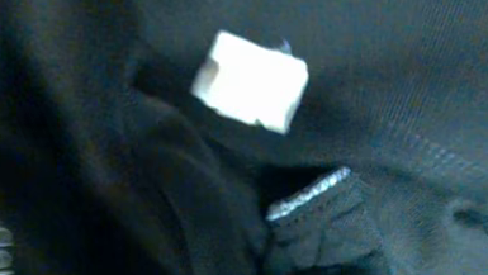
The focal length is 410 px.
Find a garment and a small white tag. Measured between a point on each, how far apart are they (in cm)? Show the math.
Garment: at (445, 256), depth ≈ 12.7 cm
Small white tag: at (251, 79), depth ≈ 13.4 cm
Difference in the image plane ≈ 8.2 cm
Depth difference = 13.4 - 12.7 = 0.7 cm
Straight-line distance = √(difference in the image plane² + depth difference²) = √(8.2² + 0.7²) = 8.2 cm
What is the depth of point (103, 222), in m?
0.136
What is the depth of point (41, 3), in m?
0.138
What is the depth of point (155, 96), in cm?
13.9
